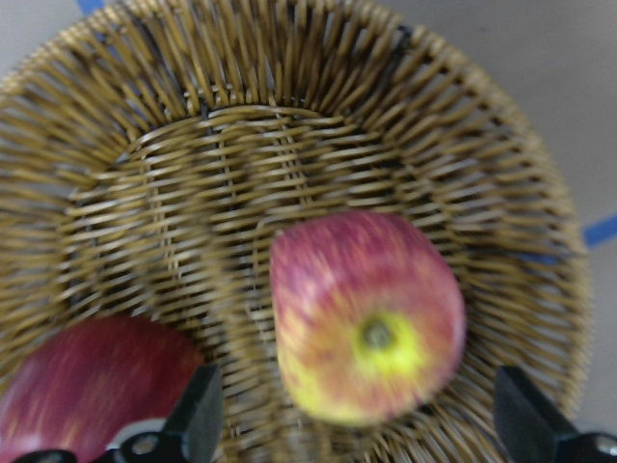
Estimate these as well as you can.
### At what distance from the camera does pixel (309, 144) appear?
18.6 cm

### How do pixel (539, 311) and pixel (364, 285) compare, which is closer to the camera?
pixel (364, 285)

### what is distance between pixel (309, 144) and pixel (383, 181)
3.4 cm

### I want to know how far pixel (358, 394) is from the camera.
14.1 cm

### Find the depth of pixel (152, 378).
16.2 cm

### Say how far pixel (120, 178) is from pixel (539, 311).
18.0 cm

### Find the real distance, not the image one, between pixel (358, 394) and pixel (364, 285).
3.6 cm

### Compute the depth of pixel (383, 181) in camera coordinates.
18.9 cm

